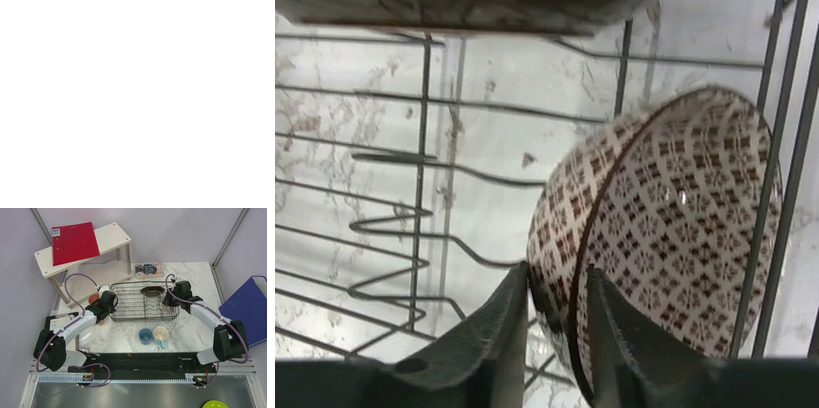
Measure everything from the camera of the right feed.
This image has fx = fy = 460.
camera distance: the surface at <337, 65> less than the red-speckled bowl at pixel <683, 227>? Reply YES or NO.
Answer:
NO
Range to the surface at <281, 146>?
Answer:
Somewhere near 32.8 centimetres.
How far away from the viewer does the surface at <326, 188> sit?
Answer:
Its depth is about 31.5 centimetres.
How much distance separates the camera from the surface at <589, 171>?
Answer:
It's about 14.2 centimetres away.
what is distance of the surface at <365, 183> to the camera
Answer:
30.2 centimetres, roughly.
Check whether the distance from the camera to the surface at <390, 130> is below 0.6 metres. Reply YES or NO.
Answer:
YES
